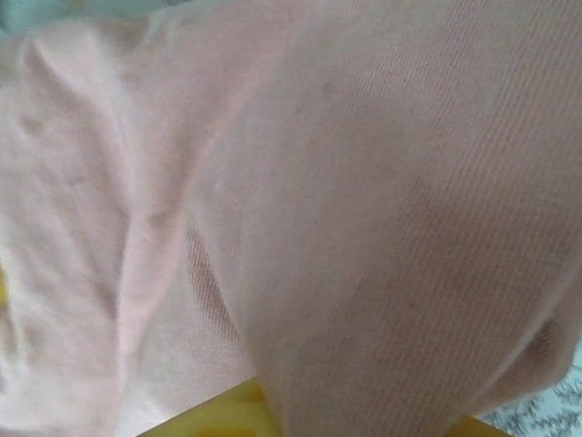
Is the surface at [104, 49] further away from the camera than the surface at [466, 320]? Return a boolean.

true

The surface at [265, 7] is further than the surface at [487, 361] by how much in centimetres?

About 7.4 cm.

What distance is the surface at [422, 311] from the camera at in centimetres?

6.4 cm.

How far into the scene is the surface at [132, 260], counting from the camera in centimetres?

14.9 cm, roughly.

What's the range from the camera to the surface at [56, 325] in centimetres?

Estimated at 15.3 cm.

The surface at [56, 325] is how far from the surface at [466, 320] in centimetres?

Roughly 13.8 cm.

Distance from the surface at [104, 49] to the surface at [132, 260] in centimetres?

I'd say 6.7 cm.

